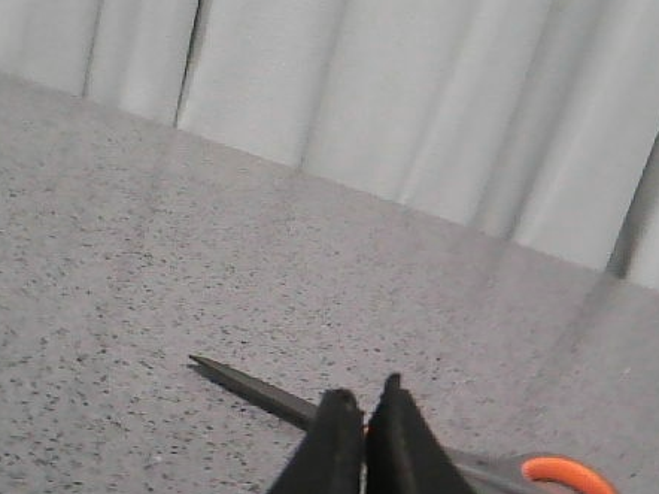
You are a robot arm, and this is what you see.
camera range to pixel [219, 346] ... 31.7 centimeters
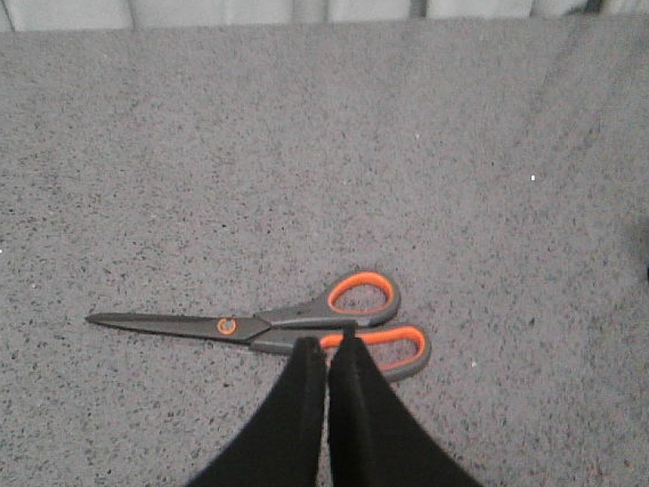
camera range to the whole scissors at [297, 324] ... 33.4 centimeters
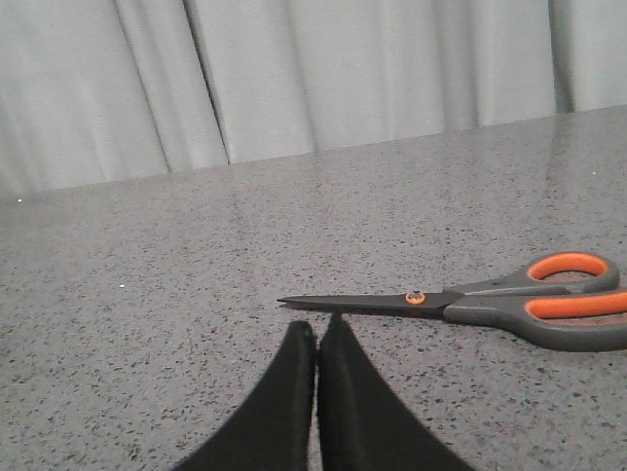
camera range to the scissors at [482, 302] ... 26.0 centimeters
